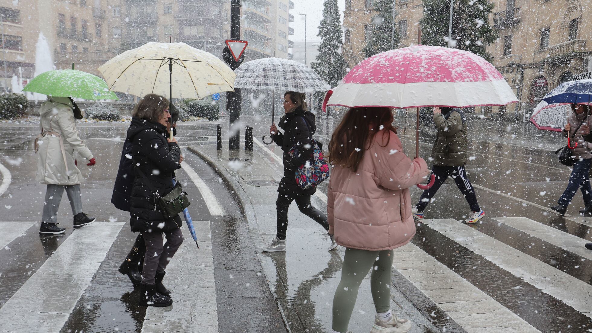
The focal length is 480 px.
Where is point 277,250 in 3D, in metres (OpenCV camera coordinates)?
(-0.21, 0.92, 5.35)

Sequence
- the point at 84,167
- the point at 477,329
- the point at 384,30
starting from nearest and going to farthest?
the point at 477,329 < the point at 84,167 < the point at 384,30

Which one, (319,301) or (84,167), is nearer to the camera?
(319,301)

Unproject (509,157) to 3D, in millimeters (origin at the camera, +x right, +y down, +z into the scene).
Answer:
(6775, -288, 15375)

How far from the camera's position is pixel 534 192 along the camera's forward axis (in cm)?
920

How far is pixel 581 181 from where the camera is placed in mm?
7156

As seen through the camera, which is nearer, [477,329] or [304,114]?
[477,329]

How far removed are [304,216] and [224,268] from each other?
2.31 m

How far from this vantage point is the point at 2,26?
5262 centimetres

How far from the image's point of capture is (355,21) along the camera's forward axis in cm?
5625

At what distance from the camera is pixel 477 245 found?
577 centimetres

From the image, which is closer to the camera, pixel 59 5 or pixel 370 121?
pixel 370 121

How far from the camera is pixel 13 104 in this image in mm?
27094

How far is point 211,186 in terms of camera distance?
9.46 meters

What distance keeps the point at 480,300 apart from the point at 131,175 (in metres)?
3.10

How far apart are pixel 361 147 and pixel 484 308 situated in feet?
6.48

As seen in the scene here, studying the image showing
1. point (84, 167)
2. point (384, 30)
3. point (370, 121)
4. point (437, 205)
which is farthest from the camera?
point (384, 30)

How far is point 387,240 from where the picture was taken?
3020 millimetres

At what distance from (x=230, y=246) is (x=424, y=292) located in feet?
7.61

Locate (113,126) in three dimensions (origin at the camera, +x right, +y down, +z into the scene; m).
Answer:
(-9.56, -2.08, 25.31)

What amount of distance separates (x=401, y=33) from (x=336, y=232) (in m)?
50.3

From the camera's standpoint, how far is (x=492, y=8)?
32.3 m

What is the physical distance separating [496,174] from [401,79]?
9653 mm
